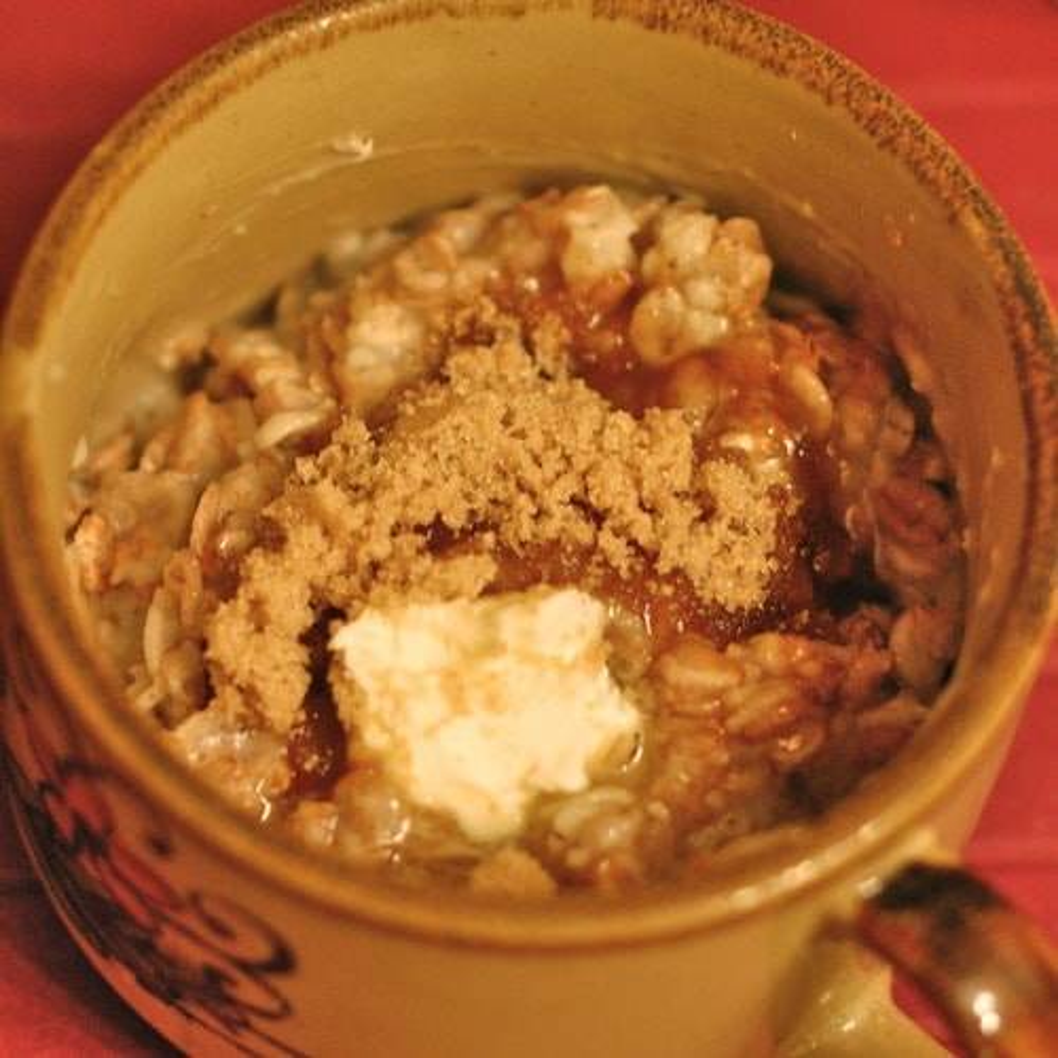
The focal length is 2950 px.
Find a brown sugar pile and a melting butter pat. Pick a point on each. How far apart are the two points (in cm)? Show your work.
Brown sugar pile: at (487, 513), depth ≈ 28.7 cm
Melting butter pat: at (487, 701), depth ≈ 27.4 cm
Difference across the image ≈ 1.8 cm
Depth difference = 28.7 - 27.4 = 1.3 cm
Total distance = √(difference across the image² + depth difference²) = √(1.8² + 1.3²) = 2.2 cm
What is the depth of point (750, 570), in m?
0.283
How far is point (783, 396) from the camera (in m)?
0.292
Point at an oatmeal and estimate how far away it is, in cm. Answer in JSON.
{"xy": [532, 549], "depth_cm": 28.5}
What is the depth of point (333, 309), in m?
0.301
